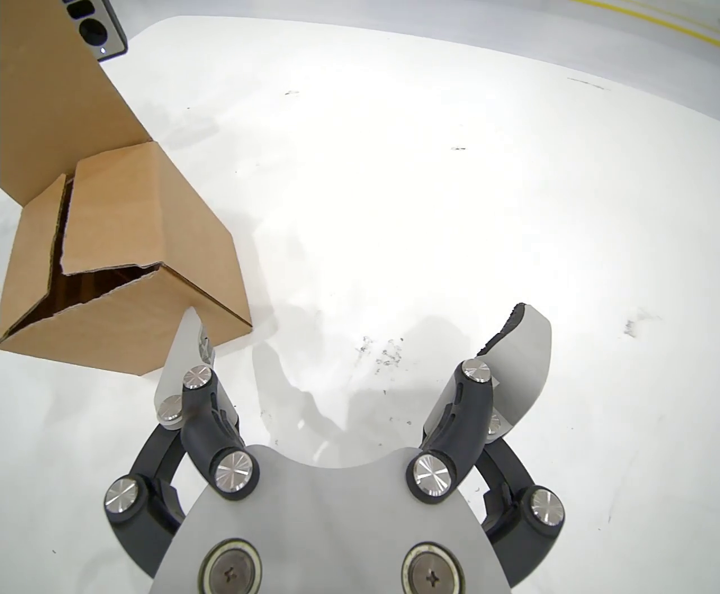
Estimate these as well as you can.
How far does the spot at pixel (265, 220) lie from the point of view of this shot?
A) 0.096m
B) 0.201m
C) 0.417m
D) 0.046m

B)

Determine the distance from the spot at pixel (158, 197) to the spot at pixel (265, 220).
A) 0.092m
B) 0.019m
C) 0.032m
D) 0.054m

A)

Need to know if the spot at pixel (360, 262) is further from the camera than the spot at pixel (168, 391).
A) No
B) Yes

B)

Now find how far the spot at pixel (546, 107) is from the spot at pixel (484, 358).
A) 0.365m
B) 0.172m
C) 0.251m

C)

